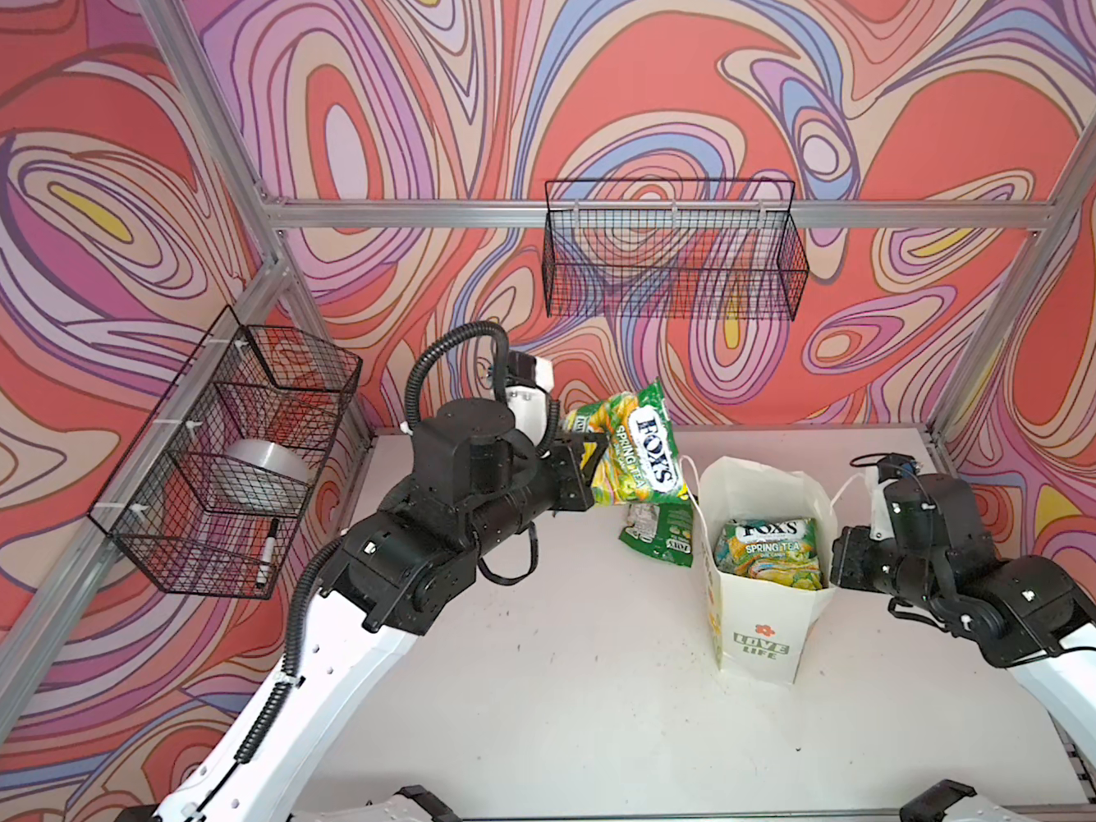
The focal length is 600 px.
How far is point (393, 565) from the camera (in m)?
0.41
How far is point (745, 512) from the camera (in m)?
0.94
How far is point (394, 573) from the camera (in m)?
0.41
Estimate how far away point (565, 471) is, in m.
0.53
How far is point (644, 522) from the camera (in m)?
1.03
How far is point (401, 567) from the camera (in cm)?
40.8
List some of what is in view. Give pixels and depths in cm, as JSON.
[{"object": "white cylinder in basket", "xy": [256, 466], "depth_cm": 70.2}]
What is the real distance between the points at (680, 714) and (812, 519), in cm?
33.7
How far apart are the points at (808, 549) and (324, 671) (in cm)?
60.5
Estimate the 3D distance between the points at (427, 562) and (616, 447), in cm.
26.8
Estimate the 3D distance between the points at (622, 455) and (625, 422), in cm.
3.5
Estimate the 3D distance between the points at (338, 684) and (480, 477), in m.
0.17
